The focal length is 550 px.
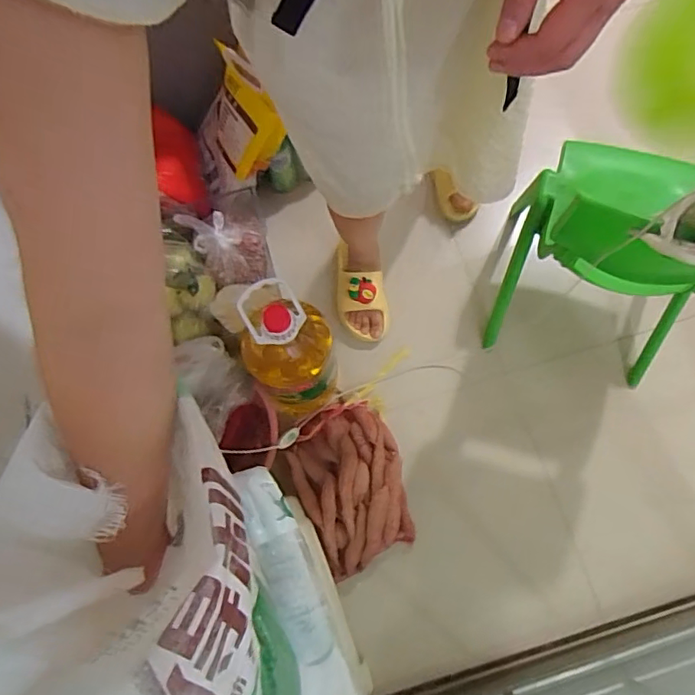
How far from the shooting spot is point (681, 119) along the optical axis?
5.261 feet

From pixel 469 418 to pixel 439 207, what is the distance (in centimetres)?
48.7

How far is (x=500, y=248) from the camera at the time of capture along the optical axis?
1.286m

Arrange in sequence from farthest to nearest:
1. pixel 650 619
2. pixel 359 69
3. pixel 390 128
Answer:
pixel 650 619 > pixel 390 128 > pixel 359 69

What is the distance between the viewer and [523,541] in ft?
3.496

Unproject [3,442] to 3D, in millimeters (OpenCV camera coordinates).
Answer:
(-528, 148, 830)

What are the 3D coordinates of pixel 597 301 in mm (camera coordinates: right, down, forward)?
(543, -97, 1195)

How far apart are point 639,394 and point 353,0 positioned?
3.292 feet

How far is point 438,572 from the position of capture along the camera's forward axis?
1049 millimetres

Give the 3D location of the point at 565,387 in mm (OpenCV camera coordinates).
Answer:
(462, 88, 1156)

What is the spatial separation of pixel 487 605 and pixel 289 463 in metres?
0.470

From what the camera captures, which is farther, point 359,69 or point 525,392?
point 525,392

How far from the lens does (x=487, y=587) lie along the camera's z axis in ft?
3.410

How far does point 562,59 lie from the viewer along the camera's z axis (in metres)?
0.354

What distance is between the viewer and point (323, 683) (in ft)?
1.883

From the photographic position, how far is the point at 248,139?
1107 millimetres

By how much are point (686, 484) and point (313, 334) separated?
2.699 feet

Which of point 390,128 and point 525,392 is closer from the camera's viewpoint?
point 390,128

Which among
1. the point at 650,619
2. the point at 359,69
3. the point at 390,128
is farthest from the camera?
the point at 650,619

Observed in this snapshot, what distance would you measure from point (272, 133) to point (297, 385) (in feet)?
1.658

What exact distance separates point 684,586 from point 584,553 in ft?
0.632

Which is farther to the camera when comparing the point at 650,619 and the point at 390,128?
the point at 650,619

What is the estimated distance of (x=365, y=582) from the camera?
105.8 centimetres
